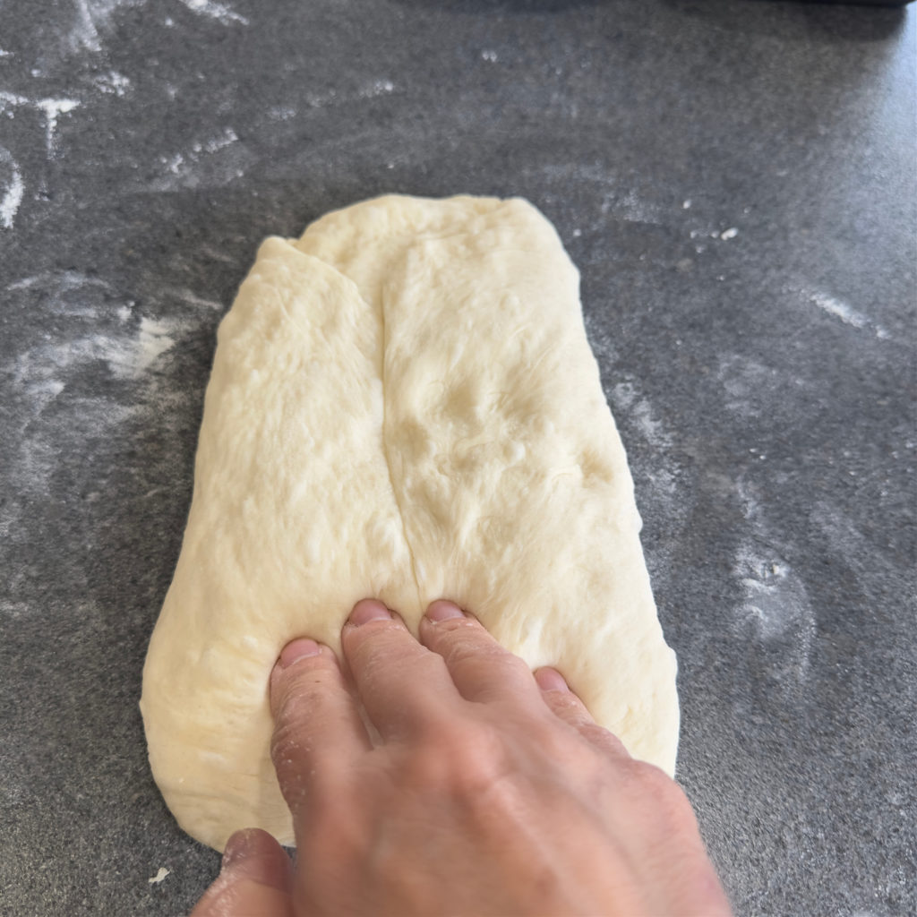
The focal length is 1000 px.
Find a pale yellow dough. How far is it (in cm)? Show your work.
Position in the image: (397, 485)
Edges: (209, 843), (544, 219)
Size in pixels = √((544 − 209)² + (843 − 219)²) = 708 px
Actual size ≈ 27.0 cm
Depth = focal length × actual size ÷ size in pixels = 1000 × 27.0 ÷ 708 = 38.1 cm
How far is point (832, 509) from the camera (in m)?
0.464
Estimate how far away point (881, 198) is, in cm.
52.1
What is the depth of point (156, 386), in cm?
44.7
